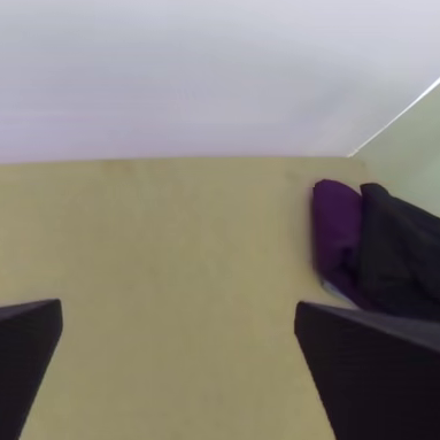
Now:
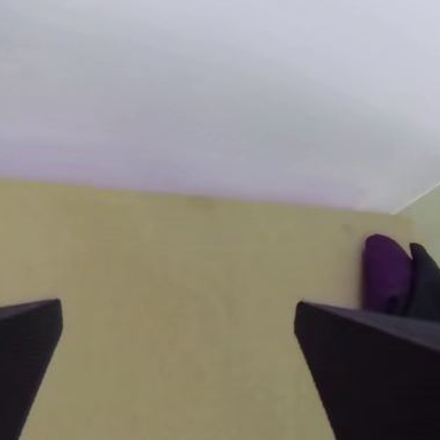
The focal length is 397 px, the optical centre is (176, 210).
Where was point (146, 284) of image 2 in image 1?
[55, 267]
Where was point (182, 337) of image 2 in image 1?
[102, 321]
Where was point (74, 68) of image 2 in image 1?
out of view
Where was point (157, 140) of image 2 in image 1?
[66, 107]
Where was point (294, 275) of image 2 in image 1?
[231, 235]
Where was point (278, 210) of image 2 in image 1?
[207, 166]
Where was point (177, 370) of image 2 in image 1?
[100, 359]
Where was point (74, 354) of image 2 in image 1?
out of view
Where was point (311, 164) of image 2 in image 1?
[246, 113]
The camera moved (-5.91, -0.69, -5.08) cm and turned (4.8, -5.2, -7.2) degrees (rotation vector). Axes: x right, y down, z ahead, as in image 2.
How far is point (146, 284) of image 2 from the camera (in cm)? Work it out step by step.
Same point in image 1: (55, 267)
Lens distortion: too large to triangulate
Depth by eye ≈ 42.7 cm
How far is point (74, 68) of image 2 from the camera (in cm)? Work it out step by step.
Same point in image 1: out of view, so can't triangulate
Depth by eye ≈ 44.4 cm
